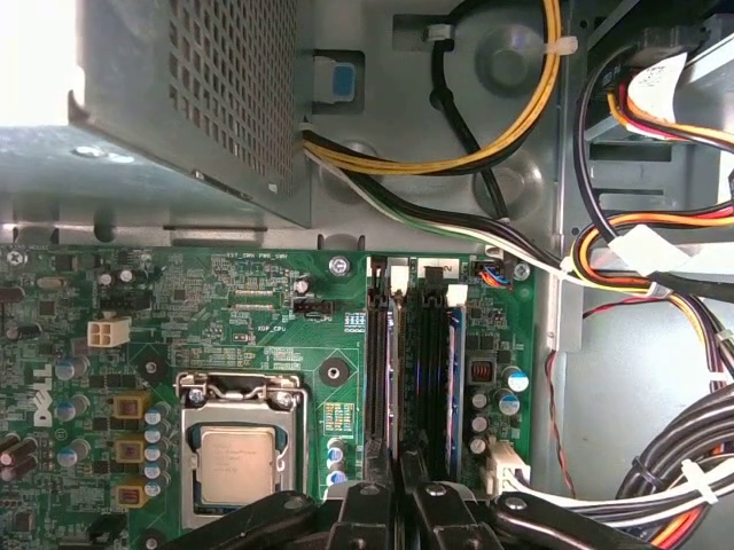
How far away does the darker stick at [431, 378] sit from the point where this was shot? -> Close to 17.1 centimeters.
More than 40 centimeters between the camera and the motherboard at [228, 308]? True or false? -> false
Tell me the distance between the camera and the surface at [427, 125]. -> The depth is 18.9 centimeters.
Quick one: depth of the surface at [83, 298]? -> 18.5 centimeters, roughly.
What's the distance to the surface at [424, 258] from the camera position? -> 17.3 centimeters from the camera.
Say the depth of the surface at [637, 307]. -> 19.5 centimeters from the camera.
